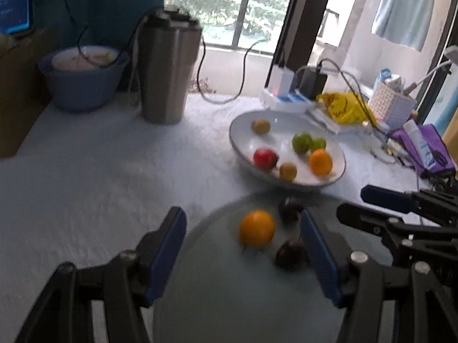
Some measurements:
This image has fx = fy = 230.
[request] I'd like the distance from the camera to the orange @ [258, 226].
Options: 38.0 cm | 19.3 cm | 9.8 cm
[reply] 19.3 cm
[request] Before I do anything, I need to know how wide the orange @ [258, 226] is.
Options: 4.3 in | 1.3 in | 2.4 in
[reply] 1.3 in
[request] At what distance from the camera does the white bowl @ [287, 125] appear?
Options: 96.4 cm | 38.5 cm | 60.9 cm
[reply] 38.5 cm
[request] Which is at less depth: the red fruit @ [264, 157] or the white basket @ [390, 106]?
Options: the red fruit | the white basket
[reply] the red fruit
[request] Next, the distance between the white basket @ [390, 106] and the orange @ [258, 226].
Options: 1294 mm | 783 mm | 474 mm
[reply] 474 mm
